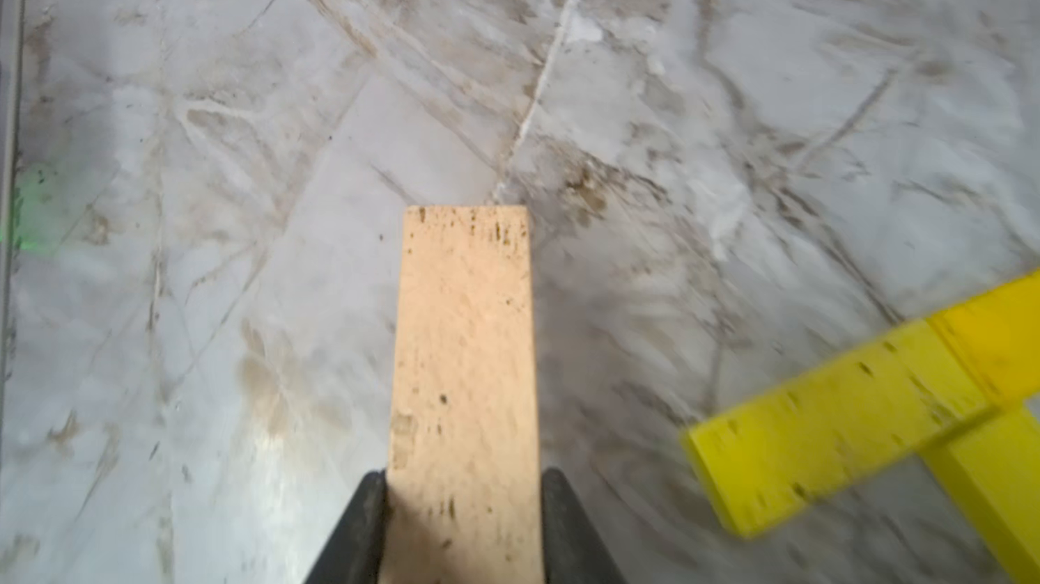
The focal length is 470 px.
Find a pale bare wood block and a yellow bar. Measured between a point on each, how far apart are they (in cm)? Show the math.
Pale bare wood block: pixel (462, 559), depth ≈ 8.2 cm
Yellow bar: pixel (839, 422), depth ≈ 14.6 cm
Difference in the image plane ≈ 11.7 cm
Depth difference = 14.6 - 8.2 = 6.4 cm
Straight-line distance = √(difference in the image plane² + depth difference²) = √(11.7² + 6.4²) = 13.3 cm
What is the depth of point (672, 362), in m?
0.169
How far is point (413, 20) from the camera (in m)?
0.239
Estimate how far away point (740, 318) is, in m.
0.173
